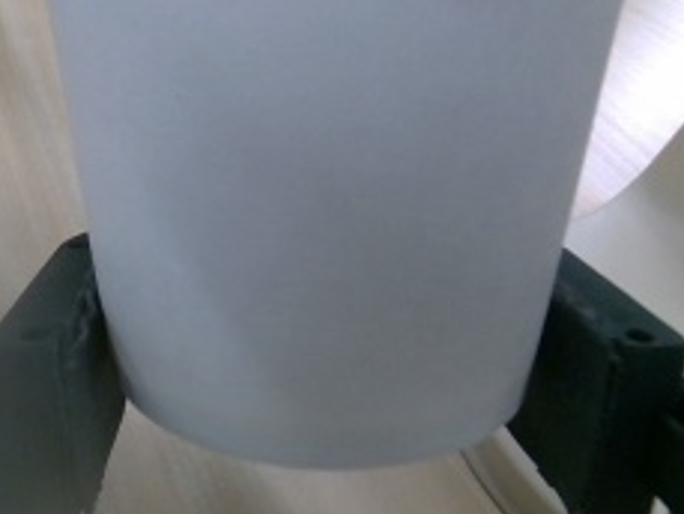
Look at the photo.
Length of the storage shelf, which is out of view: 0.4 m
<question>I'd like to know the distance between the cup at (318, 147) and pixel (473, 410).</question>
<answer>3.7 centimeters</answer>
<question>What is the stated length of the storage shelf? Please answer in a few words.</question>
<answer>0.4 m</answer>
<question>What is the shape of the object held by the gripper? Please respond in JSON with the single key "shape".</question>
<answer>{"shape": "tapered cylinder"}</answer>
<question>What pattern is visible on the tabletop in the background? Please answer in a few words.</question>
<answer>A faint wood grain.</answer>
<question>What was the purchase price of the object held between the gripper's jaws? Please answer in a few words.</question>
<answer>The photo cannot show that.</answer>
